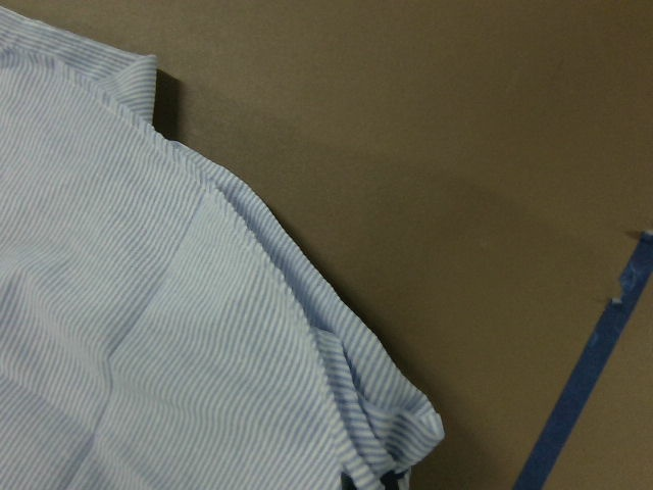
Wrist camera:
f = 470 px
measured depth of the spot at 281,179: 219 millimetres.
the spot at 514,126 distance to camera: 206 millimetres.
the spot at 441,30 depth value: 215 millimetres.
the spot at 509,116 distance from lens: 206 millimetres.
